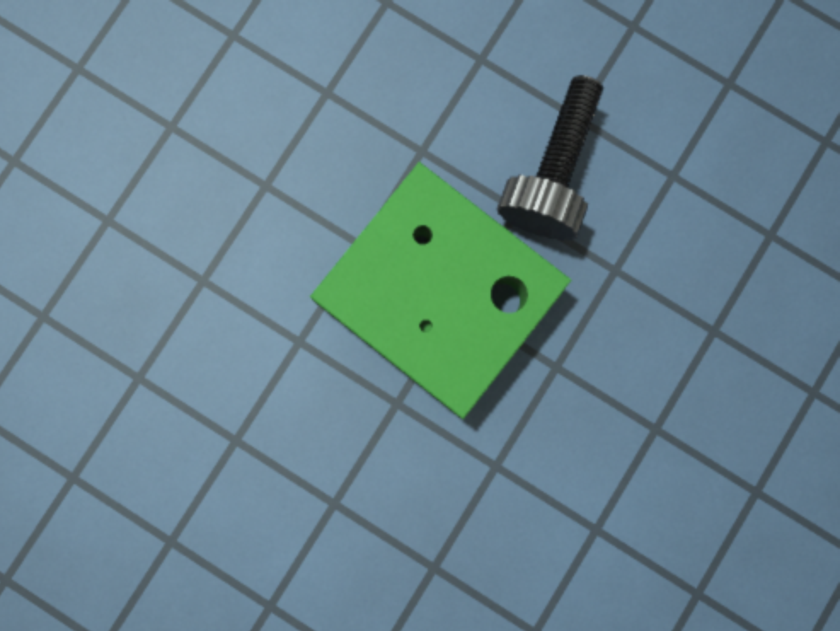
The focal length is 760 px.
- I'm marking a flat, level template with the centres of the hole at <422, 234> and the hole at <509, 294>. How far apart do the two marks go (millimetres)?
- about 35 mm
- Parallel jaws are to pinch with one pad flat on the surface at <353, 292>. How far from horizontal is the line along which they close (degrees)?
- about 90°
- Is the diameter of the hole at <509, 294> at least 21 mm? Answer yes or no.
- no
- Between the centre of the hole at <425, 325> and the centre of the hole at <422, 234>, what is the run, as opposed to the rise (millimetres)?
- about 30 mm
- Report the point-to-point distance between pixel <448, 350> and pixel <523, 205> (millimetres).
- about 53 mm
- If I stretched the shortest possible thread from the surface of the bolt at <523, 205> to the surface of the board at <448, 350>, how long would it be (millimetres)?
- about 4 mm
